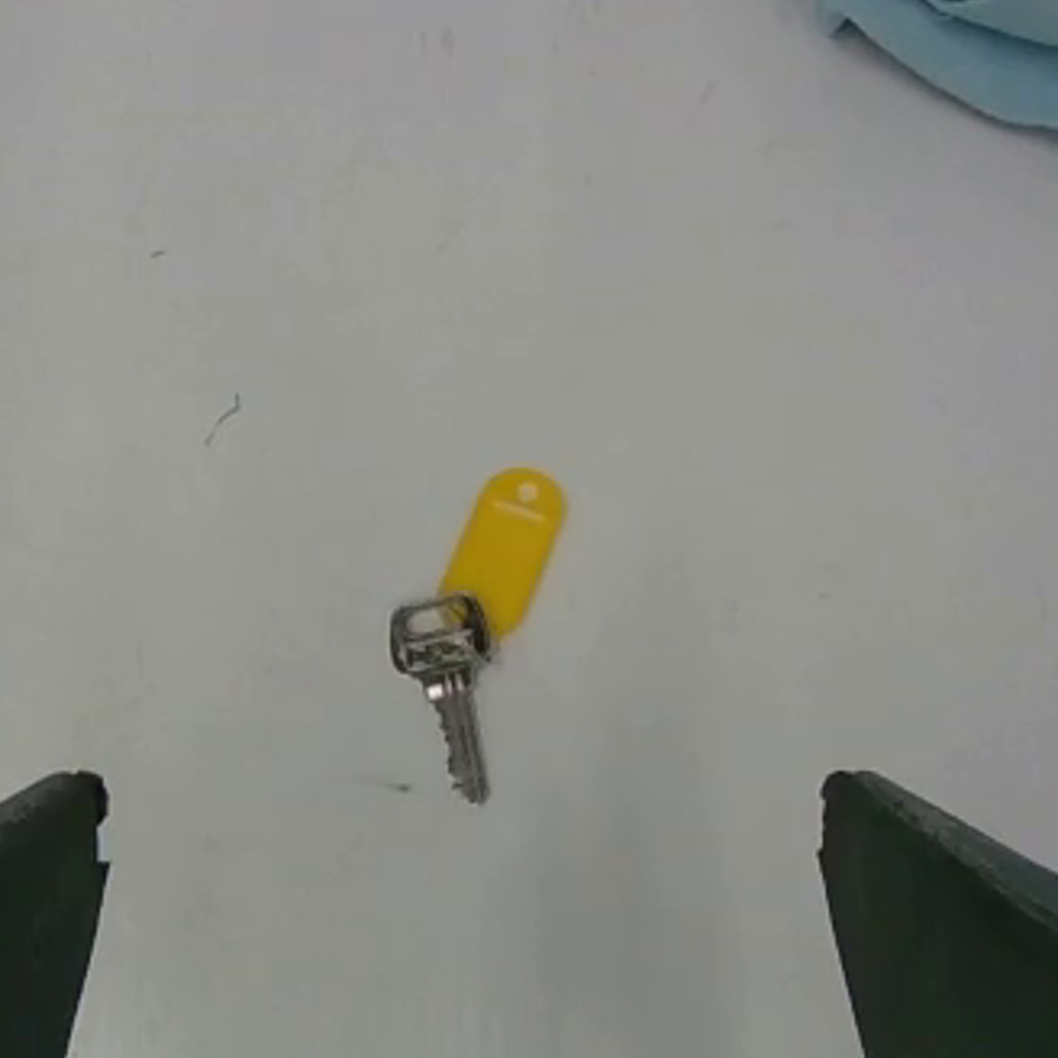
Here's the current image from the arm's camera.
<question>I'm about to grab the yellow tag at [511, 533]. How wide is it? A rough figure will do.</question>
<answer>2cm</answer>
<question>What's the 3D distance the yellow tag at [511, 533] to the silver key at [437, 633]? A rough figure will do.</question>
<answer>3cm</answer>
